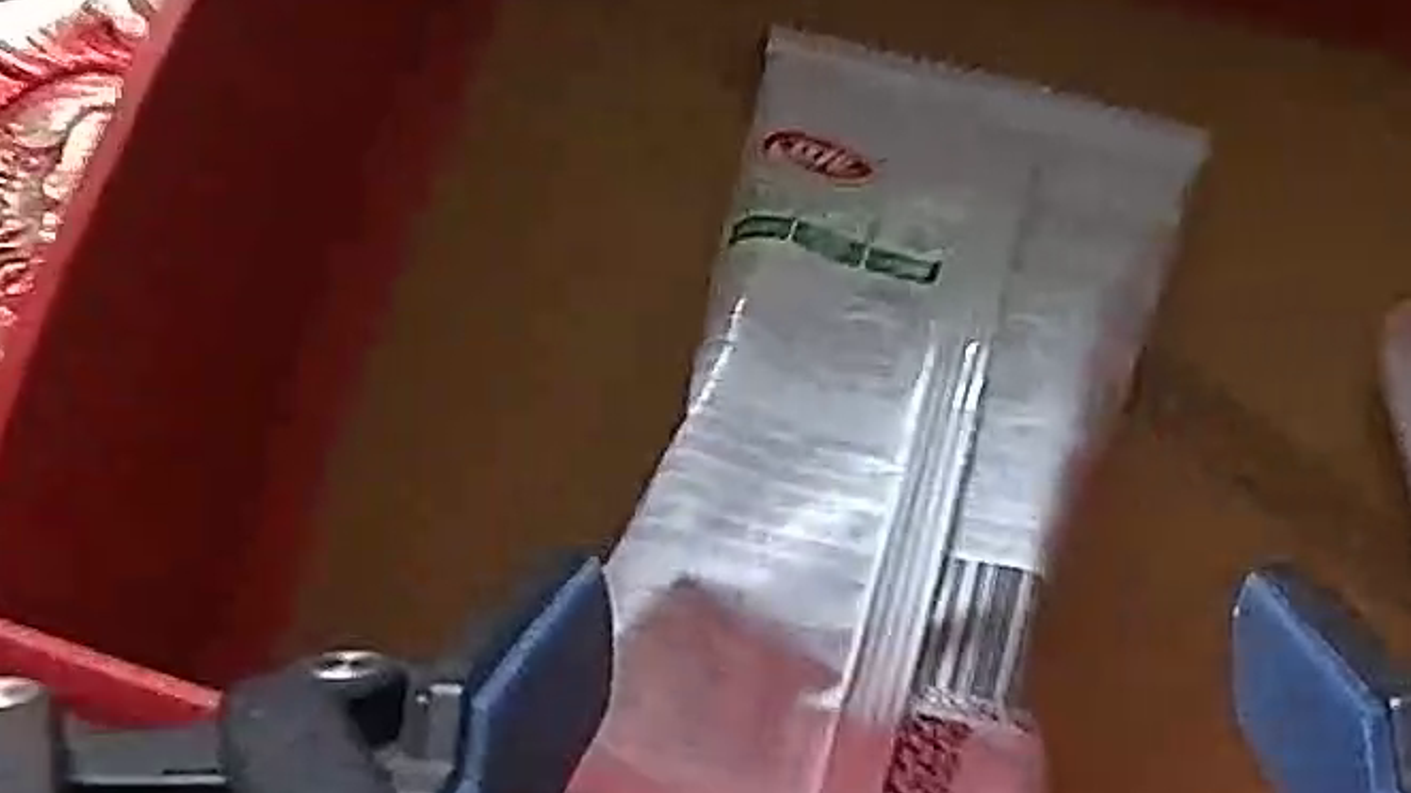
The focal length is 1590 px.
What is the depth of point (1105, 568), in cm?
21.8
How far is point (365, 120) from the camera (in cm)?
22.1
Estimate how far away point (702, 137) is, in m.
0.246
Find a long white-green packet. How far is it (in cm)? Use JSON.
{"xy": [949, 248], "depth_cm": 22.4}
